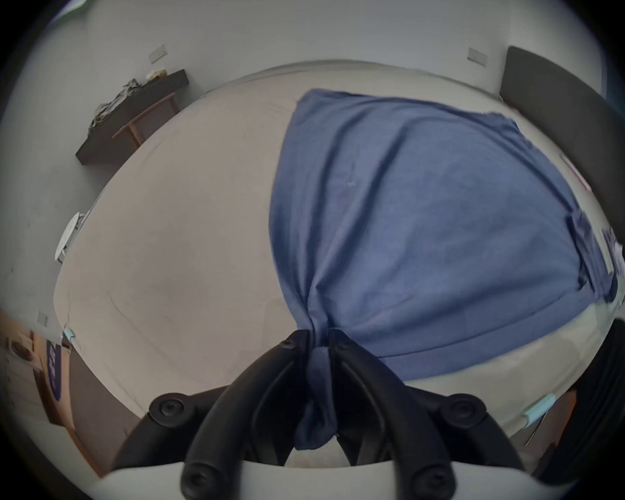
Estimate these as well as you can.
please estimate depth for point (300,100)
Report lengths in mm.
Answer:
About 327 mm.
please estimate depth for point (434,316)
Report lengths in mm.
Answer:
About 121 mm.
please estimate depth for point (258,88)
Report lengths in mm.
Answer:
About 517 mm.
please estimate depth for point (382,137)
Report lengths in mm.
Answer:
About 210 mm.
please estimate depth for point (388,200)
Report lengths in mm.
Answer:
About 168 mm.
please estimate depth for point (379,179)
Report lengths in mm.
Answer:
About 179 mm.
